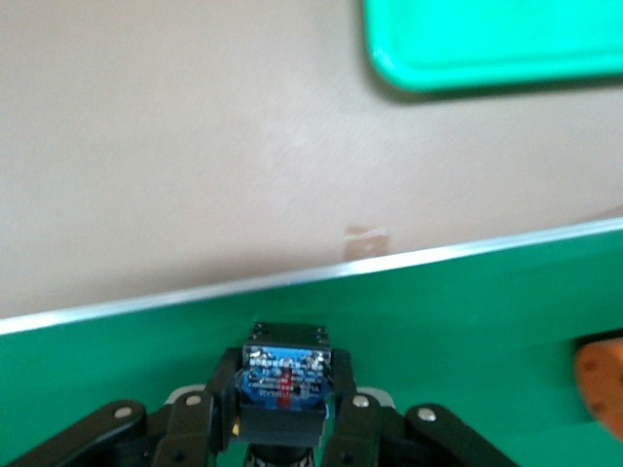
[request] Where along the depth axis is the point at column 200, row 92, counting from the camera, in inches? Roughly is fine. Digits only.
[reply] 9
[request] Which is the far one, the button at column 605, row 385 or the point at column 387, row 24?
[reply] point at column 387, row 24
[request] The point at column 12, row 160 nearer to the lens than the point at column 607, row 283?
[reply] No.
